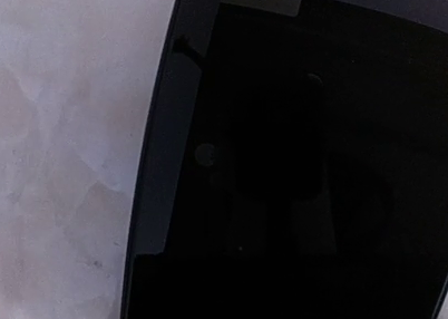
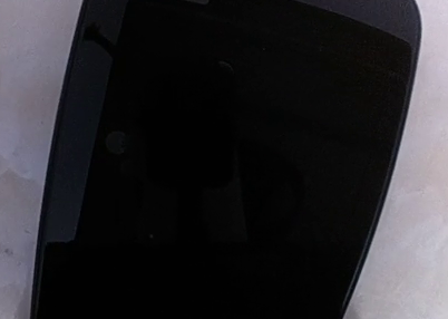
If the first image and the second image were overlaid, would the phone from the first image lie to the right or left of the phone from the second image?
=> Right
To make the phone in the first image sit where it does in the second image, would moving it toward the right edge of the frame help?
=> No
